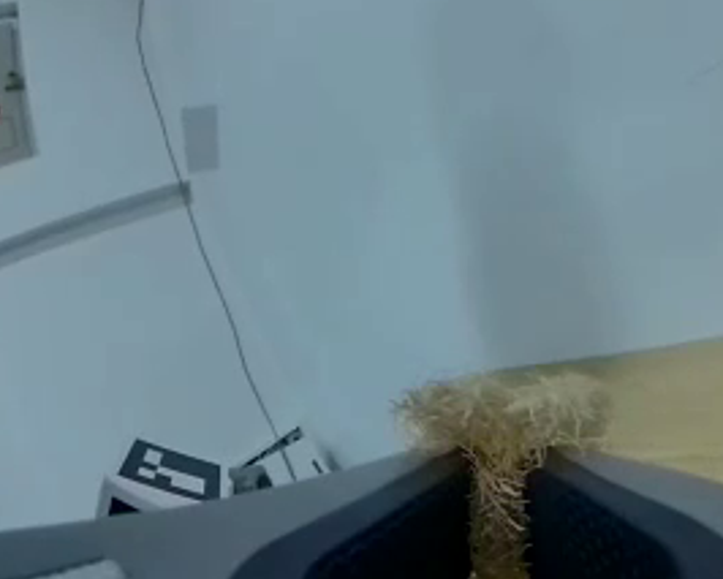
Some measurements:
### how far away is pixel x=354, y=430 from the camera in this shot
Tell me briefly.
1.188 m from the camera.

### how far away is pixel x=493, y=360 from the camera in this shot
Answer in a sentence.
It's roughly 0.696 m from the lens.

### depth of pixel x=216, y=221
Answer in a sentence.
It's roughly 1.268 m from the lens.

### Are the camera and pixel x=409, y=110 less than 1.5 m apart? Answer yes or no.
yes

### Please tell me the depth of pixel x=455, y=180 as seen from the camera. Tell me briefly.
0.604 m.

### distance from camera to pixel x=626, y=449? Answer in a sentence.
Its depth is about 0.336 m.

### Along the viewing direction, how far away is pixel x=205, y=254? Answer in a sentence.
The depth is 1.248 m.

